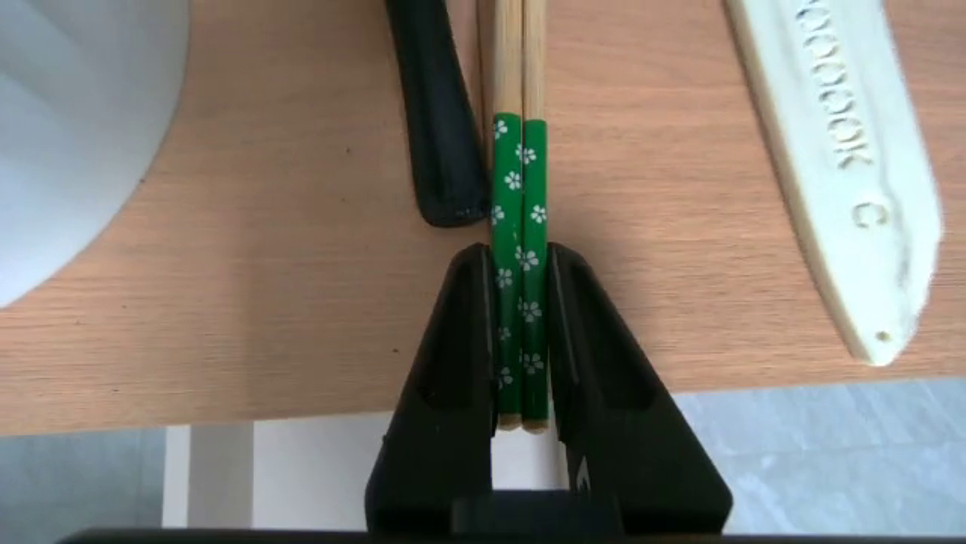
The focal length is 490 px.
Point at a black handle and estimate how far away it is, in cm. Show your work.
Pixel: (450, 182)
Endpoints: (406, 115), (470, 105)
Size in pixels = √((470 − 406)² + (115 − 105)²) = 65 px
Physical size ≈ 2.2 cm
Distance = focal length × physical size ÷ size in pixels = 490 × 2.2 ÷ 65 = 16.6 cm
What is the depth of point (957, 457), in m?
0.967
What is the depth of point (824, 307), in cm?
18.1
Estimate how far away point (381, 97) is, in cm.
18.2
